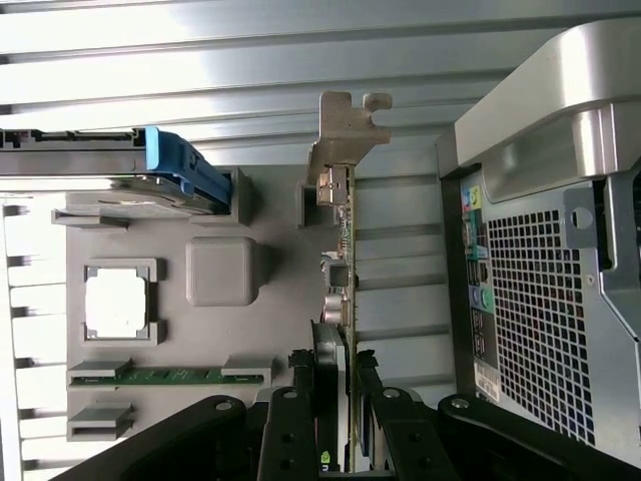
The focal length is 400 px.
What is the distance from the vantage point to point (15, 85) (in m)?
0.311

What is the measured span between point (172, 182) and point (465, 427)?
0.467 ft

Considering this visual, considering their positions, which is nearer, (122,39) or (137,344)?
(137,344)

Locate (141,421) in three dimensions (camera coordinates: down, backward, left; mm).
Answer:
(135, -300, 137)

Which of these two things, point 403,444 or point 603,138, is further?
point 603,138

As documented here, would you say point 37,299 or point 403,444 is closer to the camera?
point 403,444

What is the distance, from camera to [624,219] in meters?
0.158

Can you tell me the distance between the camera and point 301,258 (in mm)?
305

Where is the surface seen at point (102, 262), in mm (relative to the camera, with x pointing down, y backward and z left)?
(12, -291, 161)

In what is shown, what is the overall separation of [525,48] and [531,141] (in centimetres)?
16.8

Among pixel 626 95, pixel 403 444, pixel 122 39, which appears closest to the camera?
pixel 403 444

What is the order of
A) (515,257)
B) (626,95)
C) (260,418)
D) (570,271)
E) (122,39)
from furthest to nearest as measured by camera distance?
(122,39) > (515,257) > (570,271) > (626,95) > (260,418)

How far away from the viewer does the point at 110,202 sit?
0.660ft

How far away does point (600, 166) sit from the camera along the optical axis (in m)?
0.151

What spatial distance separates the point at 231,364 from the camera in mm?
291

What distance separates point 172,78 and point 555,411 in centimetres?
34.0

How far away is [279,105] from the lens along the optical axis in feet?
1.025

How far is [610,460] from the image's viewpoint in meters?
0.080

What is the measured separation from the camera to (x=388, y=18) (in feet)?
1.029

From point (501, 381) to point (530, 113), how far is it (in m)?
0.169

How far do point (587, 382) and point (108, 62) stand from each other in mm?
380

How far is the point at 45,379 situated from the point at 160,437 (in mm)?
291

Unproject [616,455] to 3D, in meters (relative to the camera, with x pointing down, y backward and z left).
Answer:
(0.084, -0.157, -0.119)
